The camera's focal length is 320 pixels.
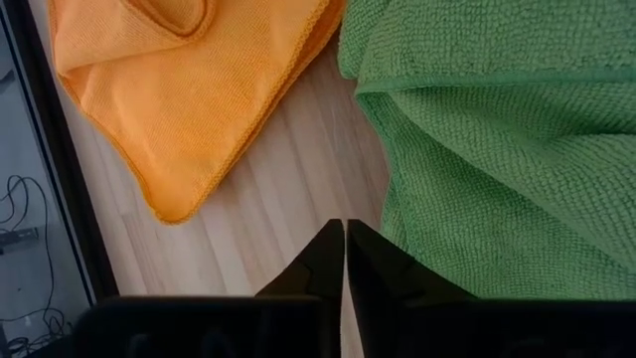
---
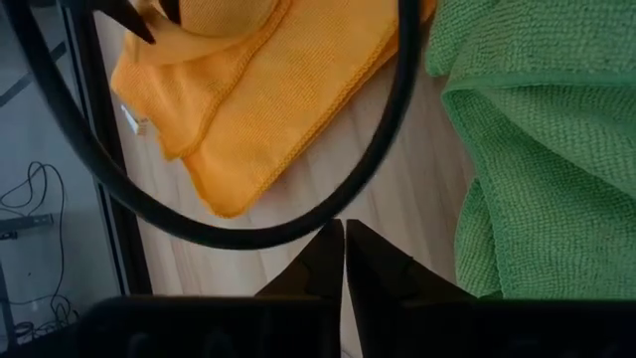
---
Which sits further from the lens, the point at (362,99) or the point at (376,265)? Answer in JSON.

{"answer": "point at (362,99)"}

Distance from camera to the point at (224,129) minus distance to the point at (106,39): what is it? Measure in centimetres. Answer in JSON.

{"answer_cm": -7.3}

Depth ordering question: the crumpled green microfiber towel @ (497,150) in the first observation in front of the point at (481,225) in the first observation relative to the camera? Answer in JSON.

{"answer": true}

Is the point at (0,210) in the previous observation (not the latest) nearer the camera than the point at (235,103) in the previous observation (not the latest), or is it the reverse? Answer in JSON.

{"answer": "point at (235,103) in the previous observation (not the latest)"}

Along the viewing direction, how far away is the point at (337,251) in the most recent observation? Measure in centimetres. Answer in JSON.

{"answer_cm": 8.0}

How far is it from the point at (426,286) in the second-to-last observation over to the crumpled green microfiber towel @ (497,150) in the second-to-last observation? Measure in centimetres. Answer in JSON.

{"answer_cm": 7.2}

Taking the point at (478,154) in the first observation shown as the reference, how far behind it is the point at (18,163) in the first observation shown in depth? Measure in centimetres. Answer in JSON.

{"answer_cm": 186.7}

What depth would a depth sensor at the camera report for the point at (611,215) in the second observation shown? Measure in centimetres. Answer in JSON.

{"answer_cm": 11.9}

